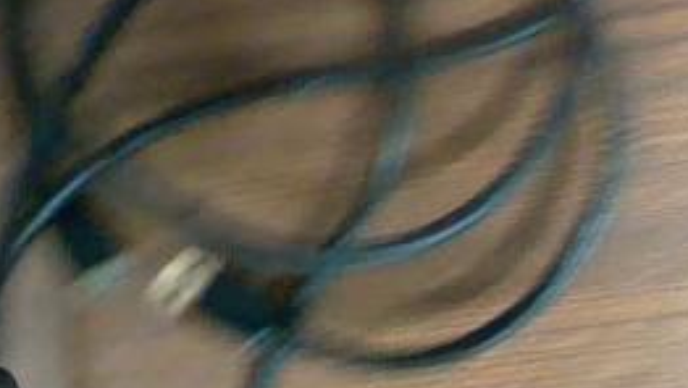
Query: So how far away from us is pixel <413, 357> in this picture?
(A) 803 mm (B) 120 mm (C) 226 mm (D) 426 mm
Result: (C)
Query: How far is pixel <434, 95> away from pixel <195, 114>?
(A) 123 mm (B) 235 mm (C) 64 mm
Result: (C)
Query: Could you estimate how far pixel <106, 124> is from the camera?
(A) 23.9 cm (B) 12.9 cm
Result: (A)
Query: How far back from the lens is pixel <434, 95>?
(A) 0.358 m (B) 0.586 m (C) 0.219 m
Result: (C)
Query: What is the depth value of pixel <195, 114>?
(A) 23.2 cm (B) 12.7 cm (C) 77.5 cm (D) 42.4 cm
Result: (A)
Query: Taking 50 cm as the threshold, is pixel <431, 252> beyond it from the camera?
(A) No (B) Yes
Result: (A)
